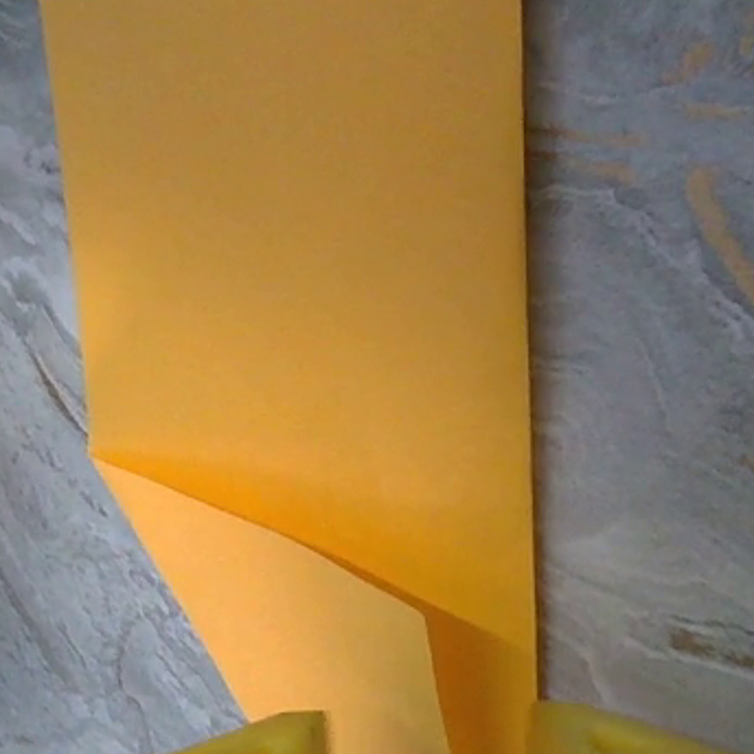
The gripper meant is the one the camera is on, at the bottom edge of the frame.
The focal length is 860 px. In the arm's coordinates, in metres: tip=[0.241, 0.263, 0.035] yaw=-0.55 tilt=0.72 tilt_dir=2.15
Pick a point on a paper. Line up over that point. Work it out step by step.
Paper: at (299, 226)
Spot straight below the gripper: (521, 686)
Error right in the picture ~ -0.033 m
Error up in the picture ~ 0.058 m
Picture right, in the arm's axes = (cos(yaw), sin(yaw)) = (cos(-0.55), sin(-0.55)) = (0.853, -0.523)
Picture up, in the arm's axes = (-sin(yaw), cos(yaw)) = (0.523, 0.853)
Move = error right * picture right + error up * picture up = -0.033 * (0.853, -0.523) + 0.058 * (0.523, 0.853) = (0.002, 0.067) m
Target = tip + move = (0.241, 0.263) + (0.002, 0.067) = (0.243, 0.330) m
Distance to move = sqrt(0.002**2 + 0.067**2) = 0.067 m
Already lined up (within 0.02 m)? 0.067 >= 0.02, so no
